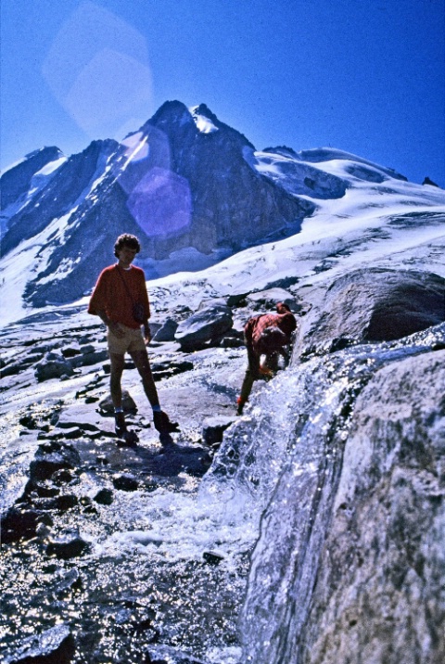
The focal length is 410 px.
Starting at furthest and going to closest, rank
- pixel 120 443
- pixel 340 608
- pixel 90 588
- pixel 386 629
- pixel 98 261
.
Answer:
pixel 98 261 → pixel 120 443 → pixel 90 588 → pixel 340 608 → pixel 386 629

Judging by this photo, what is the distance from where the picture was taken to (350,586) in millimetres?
1227

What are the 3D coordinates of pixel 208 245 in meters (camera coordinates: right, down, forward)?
(-2.15, -12.97, 60.88)

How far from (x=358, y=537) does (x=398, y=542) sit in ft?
0.67

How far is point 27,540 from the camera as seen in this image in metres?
2.48

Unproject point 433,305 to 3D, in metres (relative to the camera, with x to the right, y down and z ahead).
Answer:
(2.18, -0.27, 4.21)

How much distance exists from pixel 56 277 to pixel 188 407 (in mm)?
57800

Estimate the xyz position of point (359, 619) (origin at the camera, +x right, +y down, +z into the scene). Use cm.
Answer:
(38, 79, 112)

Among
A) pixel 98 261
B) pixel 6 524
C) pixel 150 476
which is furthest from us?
pixel 98 261

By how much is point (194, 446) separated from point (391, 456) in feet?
10.0

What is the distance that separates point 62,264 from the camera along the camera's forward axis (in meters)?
60.9

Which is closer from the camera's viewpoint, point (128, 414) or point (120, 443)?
point (120, 443)

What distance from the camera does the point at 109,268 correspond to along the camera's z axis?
173 inches

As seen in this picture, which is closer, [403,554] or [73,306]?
[403,554]

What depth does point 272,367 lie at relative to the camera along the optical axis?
14.6ft

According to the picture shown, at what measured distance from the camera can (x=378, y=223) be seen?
40438 mm

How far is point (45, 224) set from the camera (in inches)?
3145

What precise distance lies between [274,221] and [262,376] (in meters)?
58.4

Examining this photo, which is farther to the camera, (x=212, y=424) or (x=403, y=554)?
(x=212, y=424)

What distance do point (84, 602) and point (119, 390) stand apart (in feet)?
8.81

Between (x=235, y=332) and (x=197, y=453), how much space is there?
5511 millimetres

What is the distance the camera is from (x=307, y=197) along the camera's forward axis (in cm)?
6400

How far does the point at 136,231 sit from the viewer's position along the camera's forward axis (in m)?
66.2
